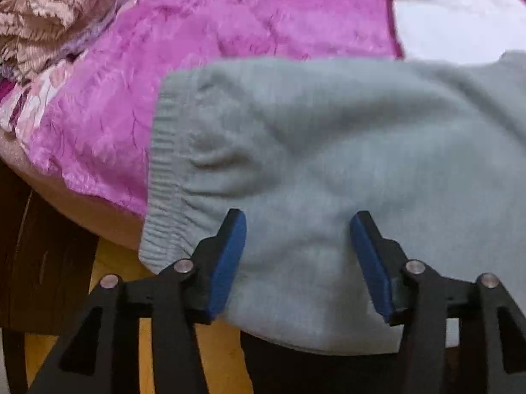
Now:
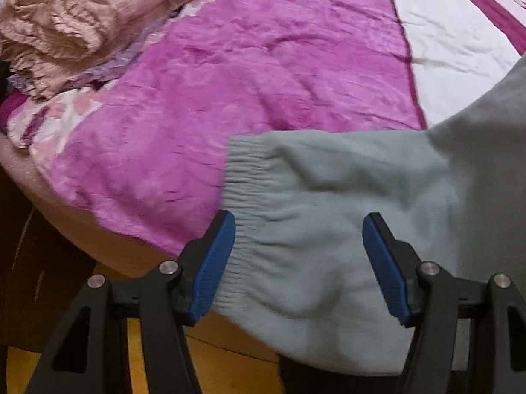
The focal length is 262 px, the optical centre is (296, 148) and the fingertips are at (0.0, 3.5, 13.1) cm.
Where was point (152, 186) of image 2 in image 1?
[106, 140]
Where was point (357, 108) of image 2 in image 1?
[322, 43]
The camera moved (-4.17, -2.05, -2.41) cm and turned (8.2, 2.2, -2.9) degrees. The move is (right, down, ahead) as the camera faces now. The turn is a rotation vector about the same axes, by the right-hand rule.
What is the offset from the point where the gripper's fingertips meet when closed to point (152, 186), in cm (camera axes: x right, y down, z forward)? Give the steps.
In image 1: (106, 140)
Lens distortion: too large to triangulate
Depth ≈ 18.6 cm
Right of the camera ≈ -11.5 cm
Down from the camera ≈ 3.0 cm
Offset = (right, down, depth) - fingertips = (-11.5, 3.0, 18.6) - (0.0, 3.5, 13.1) = (-11.5, -0.5, 5.5) cm
Between the fingers? no
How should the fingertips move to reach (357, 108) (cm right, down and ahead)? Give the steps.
In image 1: (322, 43)
Lens distortion: small
With the camera's turn undone = (322, 43) rotated by (-8.2, -2.2, 2.9) degrees = (315, 86)
Shift in x = 315 - 357 = -42 px
Pixels from centre = 315 - 296 = 19 px
Depth = (focal length · move right - pixels from centre · move ahead) / shift = (262 · (-4.17) - 19 · (-2.41)) / (-42) = (-1092.54 - (-45.79)) / (-42) = -1046.75 / (-42) = 24.9 cm
Right of the camera ≈ 6.0 cm
Down from the camera ≈ -3.9 cm
Offset = (right, down, depth) - fingertips = (6.0, -3.9, 24.9) - (0.0, 3.5, 13.1) = (6.0, -7.4, 11.8) cm
Between the fingers? no
